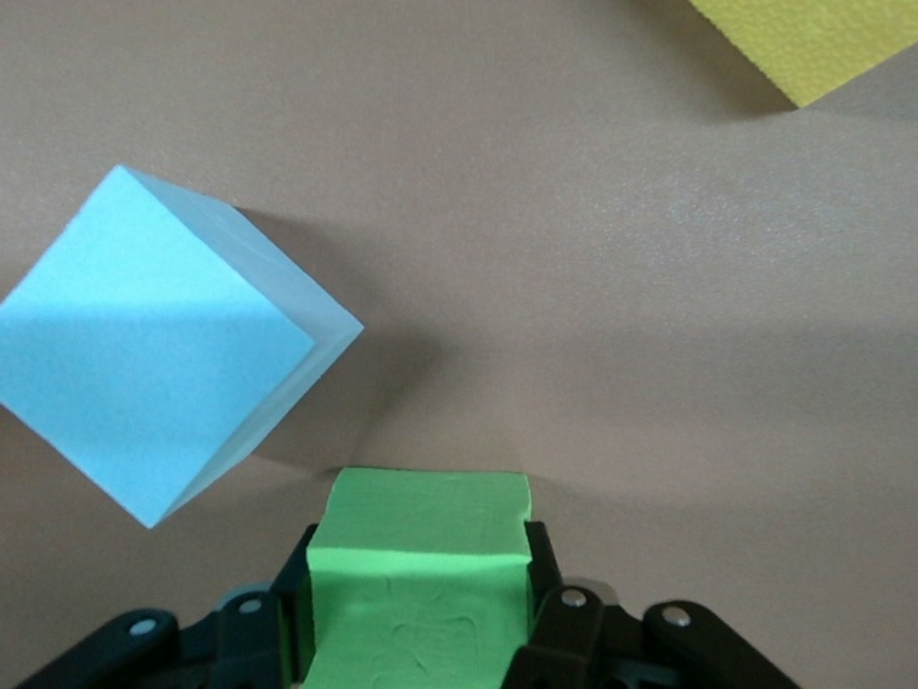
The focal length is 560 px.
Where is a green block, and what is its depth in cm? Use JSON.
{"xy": [423, 574], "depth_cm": 13.2}
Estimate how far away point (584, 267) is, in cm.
18.1
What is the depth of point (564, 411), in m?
0.186
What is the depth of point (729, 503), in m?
0.188
